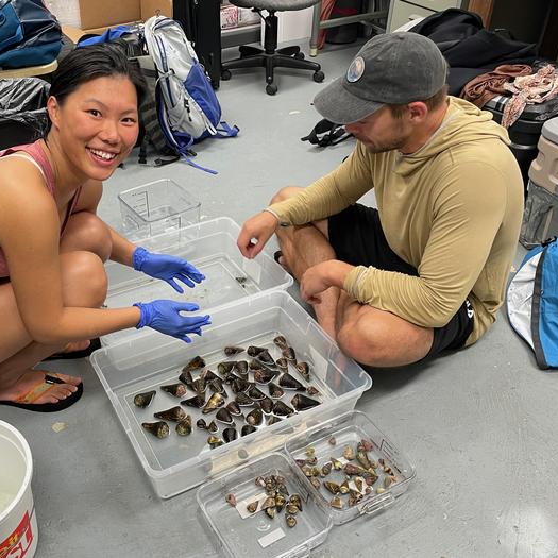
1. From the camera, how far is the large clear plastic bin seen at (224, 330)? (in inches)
It's roughly 76 inches from the lens.
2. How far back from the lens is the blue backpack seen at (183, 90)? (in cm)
Somewhere near 266 centimetres.
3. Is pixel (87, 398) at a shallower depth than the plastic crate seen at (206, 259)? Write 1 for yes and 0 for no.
1
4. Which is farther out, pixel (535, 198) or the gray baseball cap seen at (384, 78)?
Pixel (535, 198), by depth.
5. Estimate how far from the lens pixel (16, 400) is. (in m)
Roughly 1.76 metres.
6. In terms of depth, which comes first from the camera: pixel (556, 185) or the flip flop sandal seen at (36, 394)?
That's the flip flop sandal seen at (36, 394).
